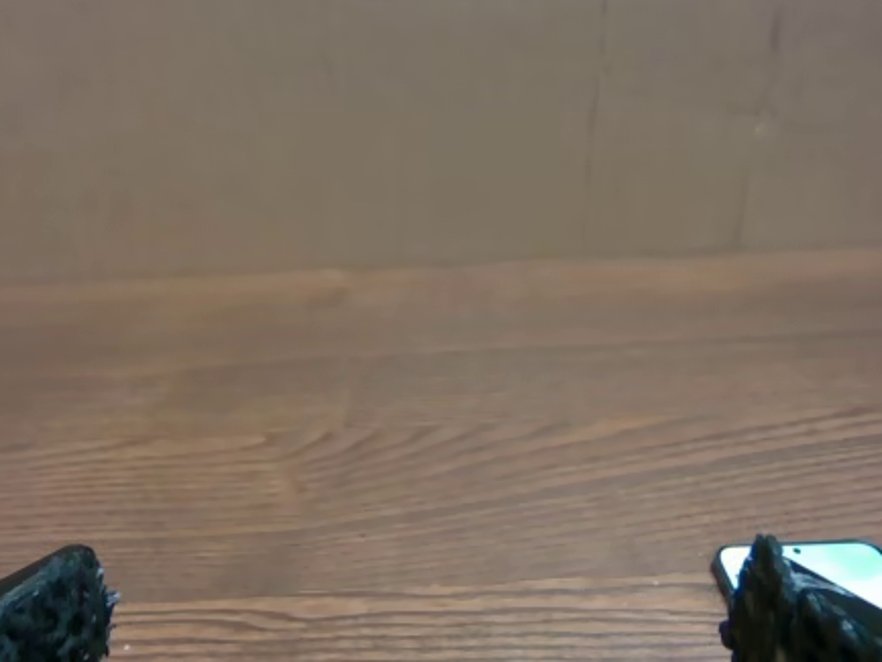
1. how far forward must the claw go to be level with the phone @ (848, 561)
15.1 centimeters
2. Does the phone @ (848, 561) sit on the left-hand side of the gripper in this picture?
nope
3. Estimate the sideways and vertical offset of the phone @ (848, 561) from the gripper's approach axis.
right by 18.6 centimeters and down by 14.0 centimeters
